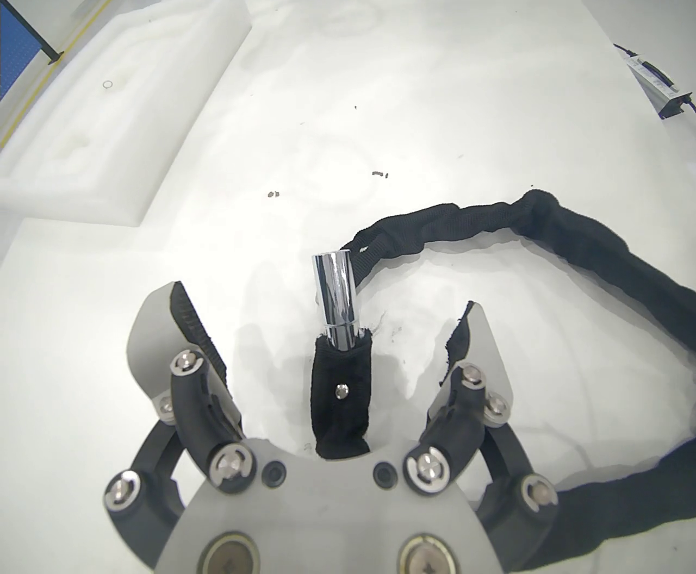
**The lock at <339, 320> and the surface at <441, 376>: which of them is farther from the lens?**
The surface at <441, 376>.

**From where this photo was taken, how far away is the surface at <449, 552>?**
Roughly 4.6 cm.

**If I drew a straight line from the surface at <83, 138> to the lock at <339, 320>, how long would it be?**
Roughly 30.9 cm.

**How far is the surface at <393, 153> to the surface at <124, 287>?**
Roughly 22.8 cm.

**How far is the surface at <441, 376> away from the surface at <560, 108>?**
Roughly 21.8 cm.

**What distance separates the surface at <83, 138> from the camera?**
Roughly 22.7 cm.

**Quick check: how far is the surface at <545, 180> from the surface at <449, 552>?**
Roughly 20.4 cm.

